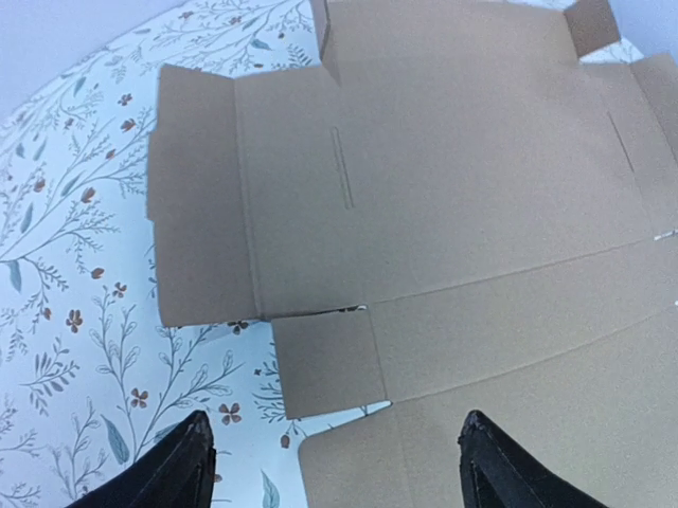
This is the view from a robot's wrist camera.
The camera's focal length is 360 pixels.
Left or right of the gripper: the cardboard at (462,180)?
I'd say right.
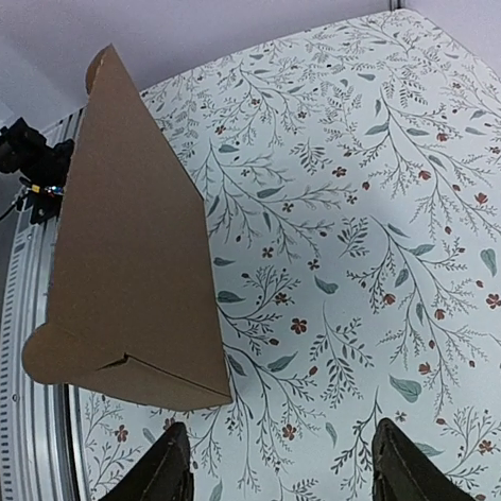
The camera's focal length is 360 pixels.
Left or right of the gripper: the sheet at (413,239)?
I'd say right.
